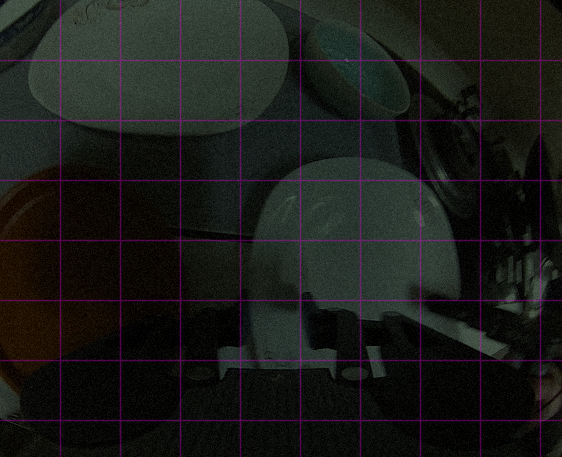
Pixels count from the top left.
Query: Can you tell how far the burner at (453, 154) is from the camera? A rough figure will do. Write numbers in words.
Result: twenty-nine centimetres
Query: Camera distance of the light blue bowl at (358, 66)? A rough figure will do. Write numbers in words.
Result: twenty-four centimetres
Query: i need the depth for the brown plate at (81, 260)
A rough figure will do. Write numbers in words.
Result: twelve centimetres
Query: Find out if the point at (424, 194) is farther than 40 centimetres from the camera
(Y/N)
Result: N
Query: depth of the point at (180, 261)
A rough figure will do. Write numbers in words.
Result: fourteen centimetres
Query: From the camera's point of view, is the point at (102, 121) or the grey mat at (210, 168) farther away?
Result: the grey mat at (210, 168)
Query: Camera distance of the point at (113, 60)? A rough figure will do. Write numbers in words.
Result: fourteen centimetres
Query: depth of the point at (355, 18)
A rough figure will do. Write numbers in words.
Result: thirty-one centimetres
